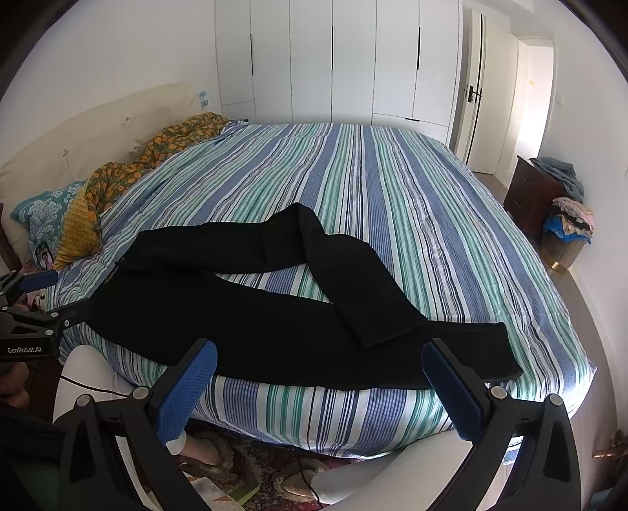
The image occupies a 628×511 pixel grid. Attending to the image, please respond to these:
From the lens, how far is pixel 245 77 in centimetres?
175.5

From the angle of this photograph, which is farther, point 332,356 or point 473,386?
point 332,356

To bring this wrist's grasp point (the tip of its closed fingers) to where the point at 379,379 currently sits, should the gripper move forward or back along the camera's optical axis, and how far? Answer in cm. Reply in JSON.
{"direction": "forward", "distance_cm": 16.9}

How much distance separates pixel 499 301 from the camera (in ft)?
1.358

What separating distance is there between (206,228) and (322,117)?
2004mm

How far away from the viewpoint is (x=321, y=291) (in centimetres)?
45.7

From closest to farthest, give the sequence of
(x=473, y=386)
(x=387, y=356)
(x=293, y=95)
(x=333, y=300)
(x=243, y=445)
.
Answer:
(x=473, y=386), (x=387, y=356), (x=333, y=300), (x=243, y=445), (x=293, y=95)

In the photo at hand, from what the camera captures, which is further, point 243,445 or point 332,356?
point 243,445

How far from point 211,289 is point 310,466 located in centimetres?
51.5

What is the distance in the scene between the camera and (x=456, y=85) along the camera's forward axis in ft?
4.997

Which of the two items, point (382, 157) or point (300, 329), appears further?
point (382, 157)

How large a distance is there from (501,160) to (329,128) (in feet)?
8.188

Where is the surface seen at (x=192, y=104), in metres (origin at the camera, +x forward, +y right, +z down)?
(1.287, -0.921, -1.218)

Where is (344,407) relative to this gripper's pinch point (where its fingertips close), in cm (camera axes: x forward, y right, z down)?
(15.5, 3.4, 14.8)

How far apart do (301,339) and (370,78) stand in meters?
2.350

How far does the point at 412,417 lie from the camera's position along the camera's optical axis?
10.80 inches

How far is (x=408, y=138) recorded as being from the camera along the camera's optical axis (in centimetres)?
128.8

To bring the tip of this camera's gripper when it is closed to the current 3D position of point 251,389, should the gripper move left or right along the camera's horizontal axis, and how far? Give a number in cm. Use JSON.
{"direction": "left", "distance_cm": 9.5}

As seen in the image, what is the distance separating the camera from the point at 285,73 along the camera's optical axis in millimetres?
1722

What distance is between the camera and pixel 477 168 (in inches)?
90.73

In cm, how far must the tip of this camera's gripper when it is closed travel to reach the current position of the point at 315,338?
24.6

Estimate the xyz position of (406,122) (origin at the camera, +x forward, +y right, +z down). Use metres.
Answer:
(1.918, 0.868, -1.441)

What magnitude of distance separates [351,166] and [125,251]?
0.864 metres

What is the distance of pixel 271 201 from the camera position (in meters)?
0.695

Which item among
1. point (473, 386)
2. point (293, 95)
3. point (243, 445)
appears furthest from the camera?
point (293, 95)

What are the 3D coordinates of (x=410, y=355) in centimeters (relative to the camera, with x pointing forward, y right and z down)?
(32.7, 13.9, 12.7)

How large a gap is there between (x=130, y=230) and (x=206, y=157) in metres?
0.587
